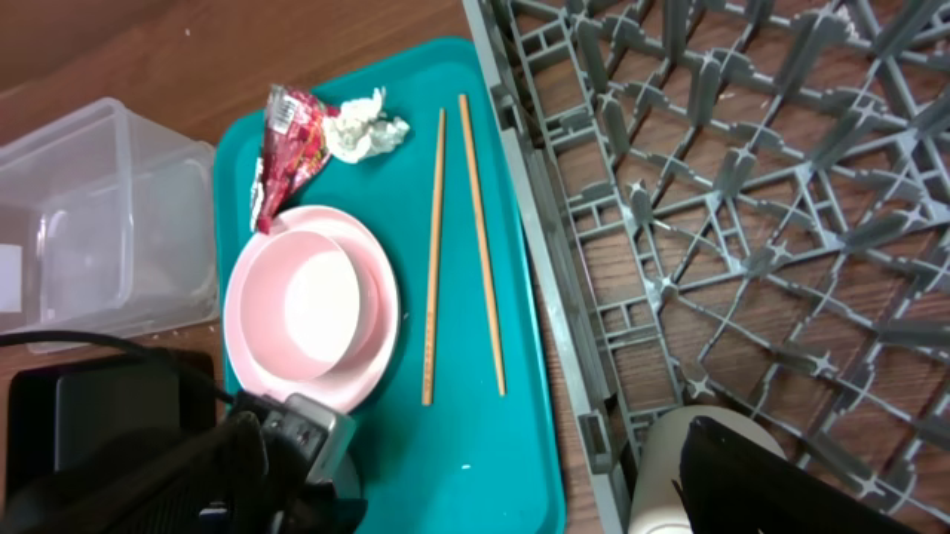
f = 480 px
### Which border of the image, right or left, is farther from the red wrapper @ (x=294, y=155)?
right

### Would the red wrapper @ (x=294, y=155) have to move leftward in the picture to reach its centre?
no

